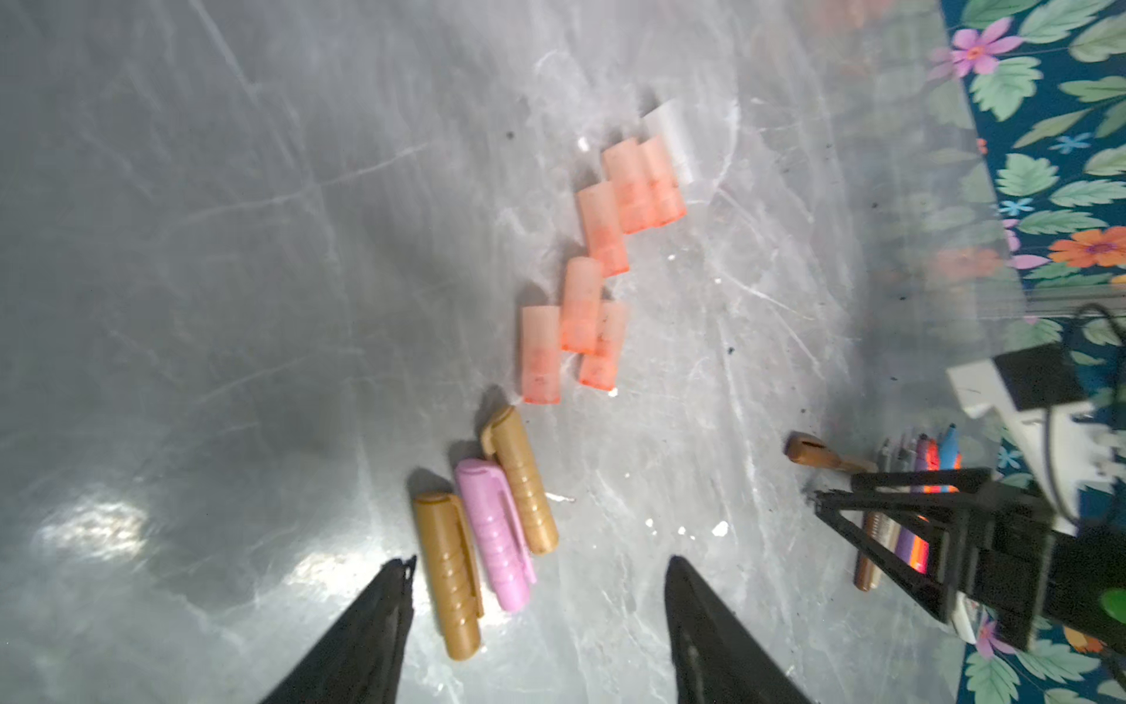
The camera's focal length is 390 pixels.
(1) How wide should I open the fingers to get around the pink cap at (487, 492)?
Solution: About 1.7cm across.
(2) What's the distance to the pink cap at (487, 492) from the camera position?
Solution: Maybe 14.3cm.
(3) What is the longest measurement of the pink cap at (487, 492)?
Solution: About 5.9cm, I think.
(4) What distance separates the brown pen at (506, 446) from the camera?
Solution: The camera is 14.7cm from the brown pen at (506, 446).
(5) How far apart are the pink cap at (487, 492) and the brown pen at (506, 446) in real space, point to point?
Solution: About 1.7cm, straight-line.
